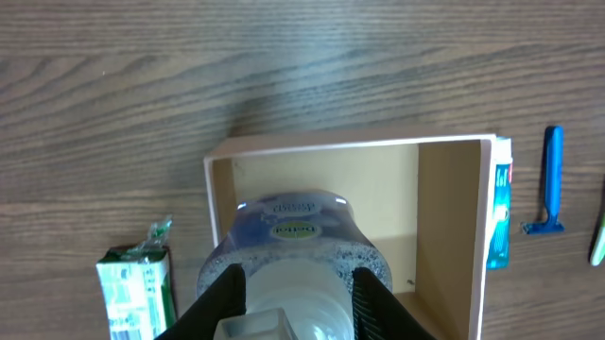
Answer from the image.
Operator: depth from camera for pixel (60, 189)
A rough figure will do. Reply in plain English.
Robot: Depth: 0.28 meters.
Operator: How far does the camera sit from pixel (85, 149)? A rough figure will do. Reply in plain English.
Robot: About 0.27 meters.
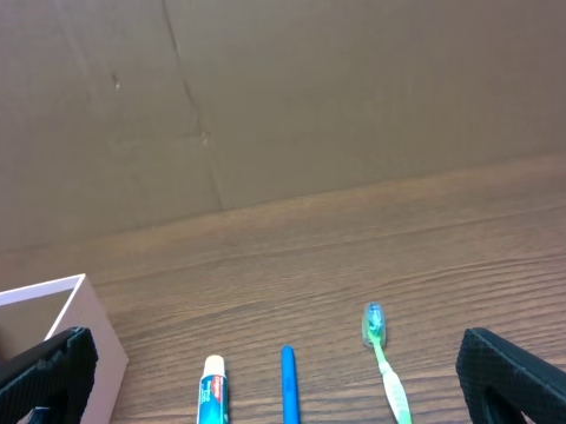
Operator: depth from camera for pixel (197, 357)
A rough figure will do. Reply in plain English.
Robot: Depth: 0.35 meters.
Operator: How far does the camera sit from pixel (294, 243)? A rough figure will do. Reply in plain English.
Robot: About 0.51 meters.
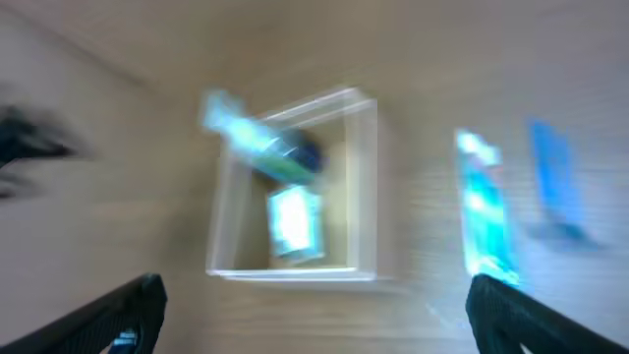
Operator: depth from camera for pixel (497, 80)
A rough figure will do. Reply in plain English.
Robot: Depth: 0.35 meters.
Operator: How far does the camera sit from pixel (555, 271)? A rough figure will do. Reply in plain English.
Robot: About 0.27 meters.
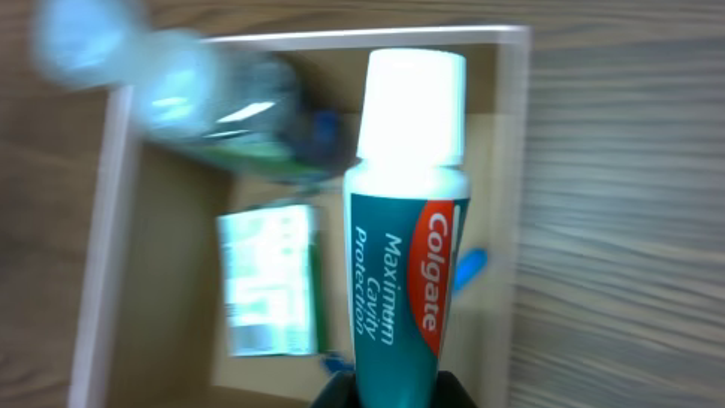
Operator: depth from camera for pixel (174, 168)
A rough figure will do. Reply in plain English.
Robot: Depth: 0.27 meters.
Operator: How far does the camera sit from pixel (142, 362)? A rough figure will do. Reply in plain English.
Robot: About 0.25 meters.
